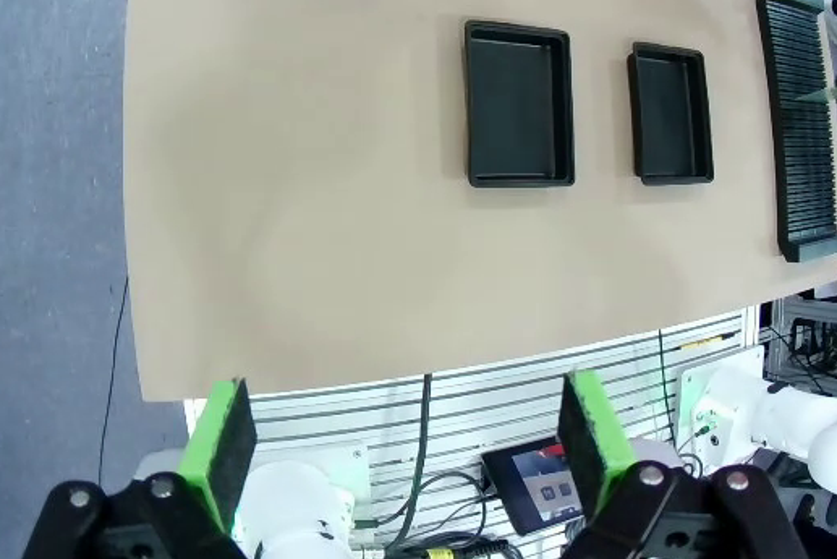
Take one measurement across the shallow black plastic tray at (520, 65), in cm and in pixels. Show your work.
Physical size: about 18.8 cm
Edges: (518, 27), (520, 186)
Size in pixels = sqrt((520 - 518)^2 + (186 - 27)^2) = 159 px
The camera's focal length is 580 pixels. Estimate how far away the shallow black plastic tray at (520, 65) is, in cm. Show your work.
Distance from the camera = focal length * physical size / size in pixels = 580 * 18.8 / 159 = 68.6 cm
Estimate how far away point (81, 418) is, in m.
1.286
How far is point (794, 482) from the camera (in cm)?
220.5
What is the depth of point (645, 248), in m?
0.751
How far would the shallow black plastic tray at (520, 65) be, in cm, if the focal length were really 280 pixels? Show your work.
Distance from the camera = focal length * physical size / size in pixels = 280 * 18.8 / 159 = 33.1 cm
